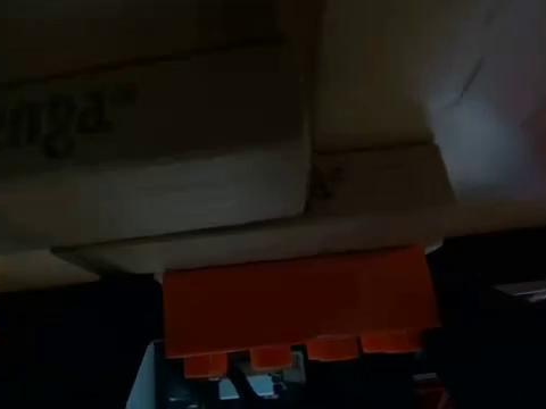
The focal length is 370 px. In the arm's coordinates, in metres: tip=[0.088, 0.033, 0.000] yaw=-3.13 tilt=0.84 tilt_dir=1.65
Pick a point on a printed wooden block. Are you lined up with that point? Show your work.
Printed wooden block: pixel (97, 125)
Where the gripper would land if lowered straight down: (279, 230)
Error right in the image: about -0.028 m
Error up in the image: about 0.071 m
Image right, in the arm's axes = (cos(yaw), sin(yaw)) = (cos(-3.13), sin(-3.13)) = (-1.000, -0.012)
Image up, in the arm's axes = (-sin(yaw), cos(yaw)) = (0.012, -1.000)
Move = error right * image right + error up * image up = -0.028 * (-1.000, -0.012) + 0.071 * (0.012, -1.000) = (0.029, -0.071) m
New position = tip + move = (0.088, 0.033) + (0.029, -0.071) = (0.117, -0.038) m
Distance to move = sqrt(0.029^2 + (-0.071)^2) = 0.077 m
Lined up (within 0.02 m)? 0.077 >= 0.02, so no
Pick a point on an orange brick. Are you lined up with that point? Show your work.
Orange brick: pixel (296, 301)
Where the gripper would land if lowered straight down: (279, 230)
Error right in the image: about 0.000 m
Error up in the image: about 0.017 m, ignoring height (the point only appears below the landing spot because of the viewpoint)
Image right, in the arm's axes = (cos(yaw), sin(yaw)) = (cos(-3.13), sin(-3.13)) = (-1.000, -0.012)
Image up, in the arm's axes = (-sin(yaw), cos(yaw)) = (0.012, -1.000)
Move = error right * image right + error up * image up = 0.000 * (-1.000, -0.012) + 0.017 * (0.012, -1.000) = (0.000, -0.017) m
New position = tip + move = (0.088, 0.033) + (0.000, -0.017) = (0.088, 0.016) m
Distance to move = sqrt(0.000^2 + (-0.017)^2) = 0.017 m
Lined up (within 0.02 m)? 0.017 < 0.02, so yes
